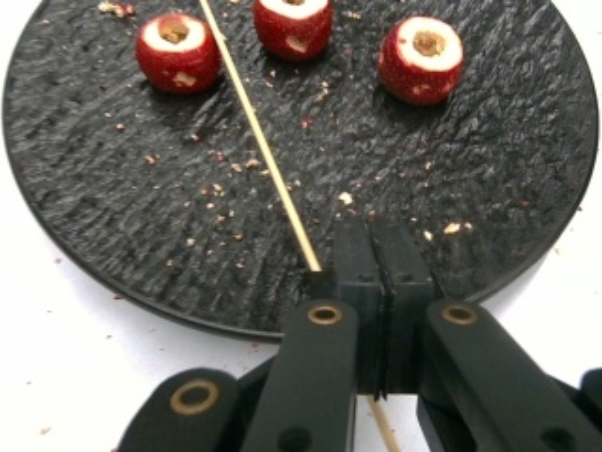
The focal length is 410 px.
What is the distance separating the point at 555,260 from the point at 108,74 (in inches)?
6.91

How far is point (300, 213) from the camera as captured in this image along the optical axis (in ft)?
0.438

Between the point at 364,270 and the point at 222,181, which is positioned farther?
the point at 222,181

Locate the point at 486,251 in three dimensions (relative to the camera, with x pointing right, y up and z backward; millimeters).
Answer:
(55, -8, -119)

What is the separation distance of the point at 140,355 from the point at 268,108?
96 millimetres

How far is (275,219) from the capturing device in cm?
13.2

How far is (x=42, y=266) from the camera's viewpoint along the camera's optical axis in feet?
0.453

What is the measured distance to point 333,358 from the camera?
0.060 metres

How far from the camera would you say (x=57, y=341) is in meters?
0.128

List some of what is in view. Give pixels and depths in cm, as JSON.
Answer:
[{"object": "skewer", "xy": [260, 142], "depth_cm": 14.7}]

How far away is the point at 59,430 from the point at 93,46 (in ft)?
0.433

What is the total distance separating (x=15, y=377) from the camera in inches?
4.87

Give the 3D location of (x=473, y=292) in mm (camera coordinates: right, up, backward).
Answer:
(48, -19, -111)

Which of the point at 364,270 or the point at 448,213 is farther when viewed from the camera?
the point at 448,213

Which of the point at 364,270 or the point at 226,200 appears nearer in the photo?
the point at 364,270

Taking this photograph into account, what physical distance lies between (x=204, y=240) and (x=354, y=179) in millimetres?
54

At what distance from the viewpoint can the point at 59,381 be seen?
0.123 m

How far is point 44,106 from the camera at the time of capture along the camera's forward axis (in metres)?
0.141
